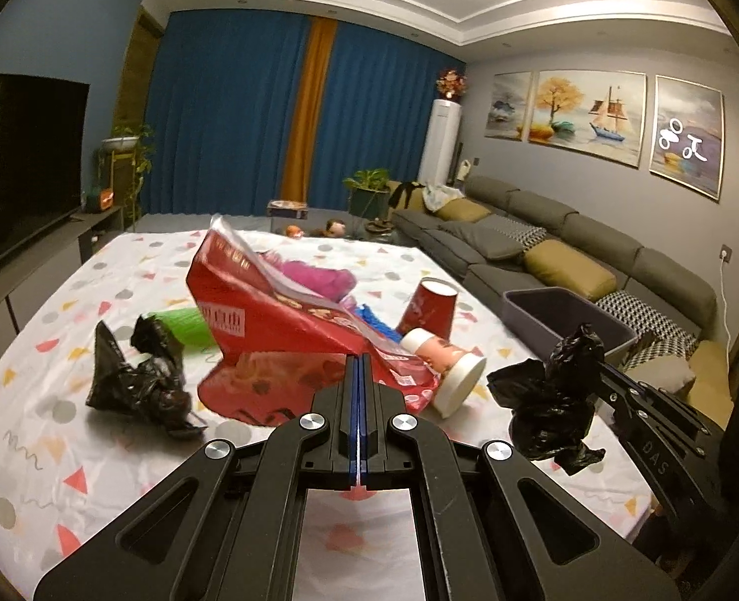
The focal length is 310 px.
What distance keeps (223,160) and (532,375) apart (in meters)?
3.360

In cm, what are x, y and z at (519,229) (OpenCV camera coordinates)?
(113.3, -52.6, 203.5)

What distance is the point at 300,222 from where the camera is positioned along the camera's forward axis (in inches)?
69.29

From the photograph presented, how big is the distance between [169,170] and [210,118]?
70.5cm

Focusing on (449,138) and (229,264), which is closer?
(229,264)

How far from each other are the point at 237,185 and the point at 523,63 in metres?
3.337

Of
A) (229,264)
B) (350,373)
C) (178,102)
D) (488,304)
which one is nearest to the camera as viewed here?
(350,373)

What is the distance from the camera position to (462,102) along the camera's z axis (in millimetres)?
3077

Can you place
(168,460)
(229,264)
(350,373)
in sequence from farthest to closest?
(168,460), (229,264), (350,373)

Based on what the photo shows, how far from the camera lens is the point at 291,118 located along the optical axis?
2715 millimetres

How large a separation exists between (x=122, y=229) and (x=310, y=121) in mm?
2188

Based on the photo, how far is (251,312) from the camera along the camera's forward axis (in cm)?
12.6

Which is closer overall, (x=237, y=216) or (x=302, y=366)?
(x=302, y=366)

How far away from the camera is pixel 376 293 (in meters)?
0.519

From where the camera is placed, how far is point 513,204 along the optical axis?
2.317 metres

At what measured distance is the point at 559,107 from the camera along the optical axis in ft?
6.064

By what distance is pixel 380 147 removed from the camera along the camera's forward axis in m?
3.187

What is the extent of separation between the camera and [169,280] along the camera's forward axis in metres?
0.409

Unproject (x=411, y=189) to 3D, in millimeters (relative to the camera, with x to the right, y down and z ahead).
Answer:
(426, -1091, 2841)

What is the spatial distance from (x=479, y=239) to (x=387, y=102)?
216.4 cm

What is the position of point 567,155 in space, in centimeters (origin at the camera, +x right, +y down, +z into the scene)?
(165.5, -117.4, 189.9)

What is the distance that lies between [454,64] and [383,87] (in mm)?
1082

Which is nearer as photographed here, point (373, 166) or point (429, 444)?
point (429, 444)
